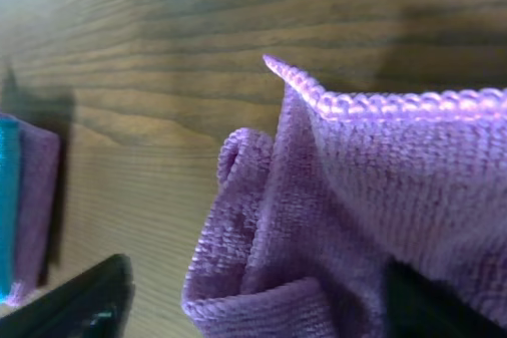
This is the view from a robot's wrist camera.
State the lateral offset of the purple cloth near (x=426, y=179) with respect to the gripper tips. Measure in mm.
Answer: 47 millimetres right
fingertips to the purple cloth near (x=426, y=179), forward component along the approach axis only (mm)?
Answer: 7 millimetres
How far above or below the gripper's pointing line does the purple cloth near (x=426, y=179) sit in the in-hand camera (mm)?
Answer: 31 millimetres up
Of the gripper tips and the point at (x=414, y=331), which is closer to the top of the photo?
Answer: the gripper tips
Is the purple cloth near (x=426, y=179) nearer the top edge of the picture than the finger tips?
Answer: yes
